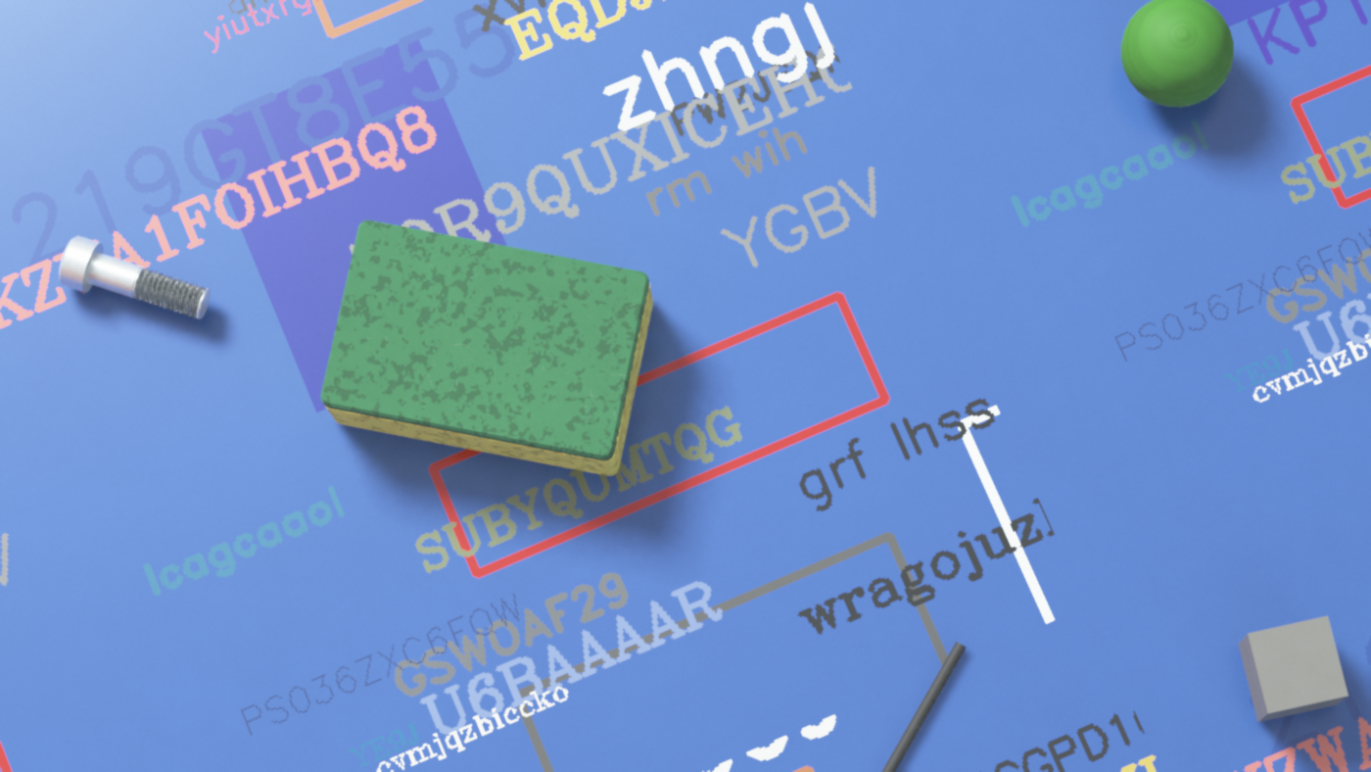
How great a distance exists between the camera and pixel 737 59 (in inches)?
51.03

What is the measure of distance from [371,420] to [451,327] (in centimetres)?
4.4

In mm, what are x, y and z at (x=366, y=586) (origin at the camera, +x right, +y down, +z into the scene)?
(-112, 71, 1263)

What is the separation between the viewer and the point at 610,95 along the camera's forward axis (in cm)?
129.5

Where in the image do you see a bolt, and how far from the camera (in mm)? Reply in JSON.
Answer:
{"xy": [127, 279], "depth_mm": 1273}

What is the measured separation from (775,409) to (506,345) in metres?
0.10

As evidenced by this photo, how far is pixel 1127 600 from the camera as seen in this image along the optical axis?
49.32 inches

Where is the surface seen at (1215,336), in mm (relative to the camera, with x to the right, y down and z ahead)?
(188, -18, 1270)

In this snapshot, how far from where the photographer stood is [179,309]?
1.27 meters

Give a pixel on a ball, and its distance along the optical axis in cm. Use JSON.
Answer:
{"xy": [1177, 51], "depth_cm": 125.1}

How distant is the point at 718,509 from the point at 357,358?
0.14 metres

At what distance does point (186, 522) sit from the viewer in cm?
127.0

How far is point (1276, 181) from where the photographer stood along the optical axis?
4.200 ft

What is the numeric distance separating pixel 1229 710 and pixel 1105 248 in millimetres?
170

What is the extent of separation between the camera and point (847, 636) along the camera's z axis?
49.36 inches

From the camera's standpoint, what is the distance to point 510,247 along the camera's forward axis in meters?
1.25
